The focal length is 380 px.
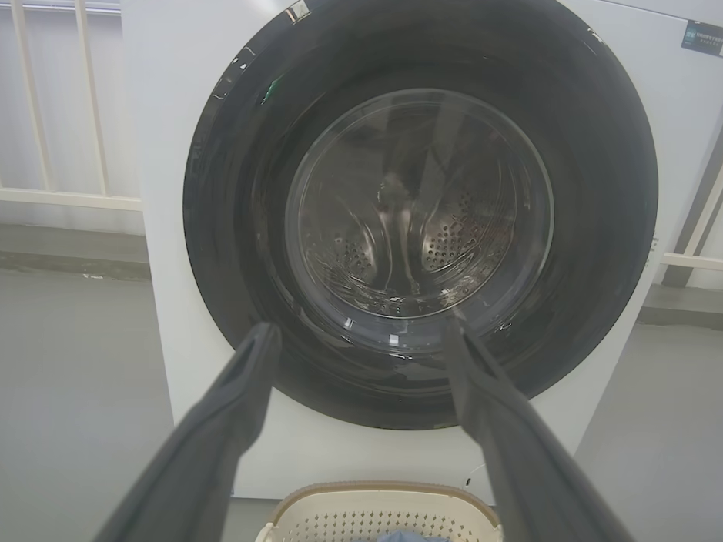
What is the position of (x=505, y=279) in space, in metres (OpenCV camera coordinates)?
(0.182, 0.011, 0.477)

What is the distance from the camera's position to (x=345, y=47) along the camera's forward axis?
1.095 ft

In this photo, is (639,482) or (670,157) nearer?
(670,157)

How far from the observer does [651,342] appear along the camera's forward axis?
1235mm

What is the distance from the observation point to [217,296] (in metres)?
0.416

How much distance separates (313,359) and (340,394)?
0.059 metres

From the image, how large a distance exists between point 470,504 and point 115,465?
59.3 cm

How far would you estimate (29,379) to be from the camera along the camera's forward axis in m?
0.813

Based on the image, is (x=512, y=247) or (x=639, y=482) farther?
(x=639, y=482)

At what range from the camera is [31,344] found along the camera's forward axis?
92.9cm

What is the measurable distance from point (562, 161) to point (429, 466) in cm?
45.7

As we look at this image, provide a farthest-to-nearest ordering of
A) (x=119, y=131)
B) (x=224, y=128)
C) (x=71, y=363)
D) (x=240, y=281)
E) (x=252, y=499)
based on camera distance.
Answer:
1. (x=119, y=131)
2. (x=71, y=363)
3. (x=252, y=499)
4. (x=240, y=281)
5. (x=224, y=128)

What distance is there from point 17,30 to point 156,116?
1.195m

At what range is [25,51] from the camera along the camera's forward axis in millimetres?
1103

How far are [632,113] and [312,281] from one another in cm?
36.6

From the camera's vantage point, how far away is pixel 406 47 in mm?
336

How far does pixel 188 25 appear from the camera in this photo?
0.346 m

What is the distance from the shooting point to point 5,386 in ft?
2.588

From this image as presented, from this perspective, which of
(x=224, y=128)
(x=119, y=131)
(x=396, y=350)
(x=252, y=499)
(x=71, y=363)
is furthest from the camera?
(x=119, y=131)

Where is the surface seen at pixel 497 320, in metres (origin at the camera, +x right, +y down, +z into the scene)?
(0.173, 0.063, 0.475)

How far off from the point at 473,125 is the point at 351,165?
0.133 m

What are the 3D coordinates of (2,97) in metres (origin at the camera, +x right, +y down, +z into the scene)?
(-1.103, -0.536, 1.157)

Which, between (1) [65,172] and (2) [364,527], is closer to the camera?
(2) [364,527]
